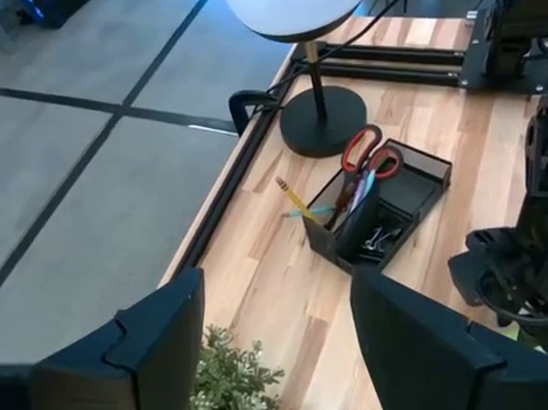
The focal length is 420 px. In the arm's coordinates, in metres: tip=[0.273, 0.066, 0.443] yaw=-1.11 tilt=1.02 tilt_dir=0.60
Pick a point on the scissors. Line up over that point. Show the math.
Scissors: at (362, 155)
Where the gripper would land: below the image
Error right in the image: about 0.075 m
Error up in the image: about 0.324 m
Image right, in the arm's axes = (cos(yaw), sin(yaw)) = (cos(-1.11), sin(-1.11)) = (0.445, -0.896)
Image up, in the arm's axes = (-sin(yaw), cos(yaw)) = (0.896, 0.445)
Move = error right * image right + error up * image up = 0.075 * (0.445, -0.896) + 0.324 * (0.896, 0.445) = (0.324, 0.077) m
Goal = tip + move = (0.273, 0.066) + (0.324, 0.077) = (0.597, 0.143) m
Distance to move = sqrt(0.324^2 + 0.077^2) = 0.333 m
Lined up already (within 0.02 m)? 0.333 >= 0.02, so no
